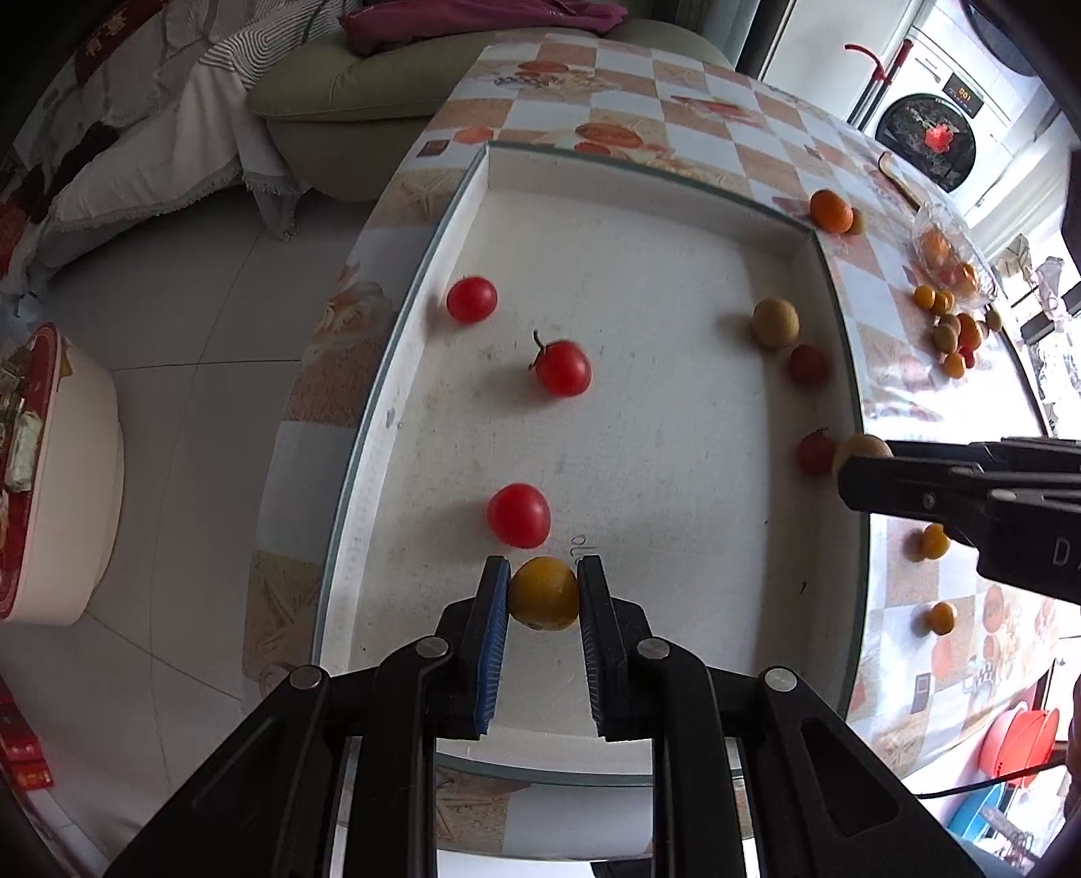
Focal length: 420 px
the white shallow tray at pixel x=669, y=471 is the destination; in depth from the camera, the small yellow-brown round fruit at pixel x=542, y=596 goes farther
For the red cherry tomato at pixel x=519, y=517 to end up where the white shallow tray at pixel x=669, y=471 is, the camera-frame move is 6.2 centimeters to the right, 1.5 centimeters up and 2.8 centimeters forward.
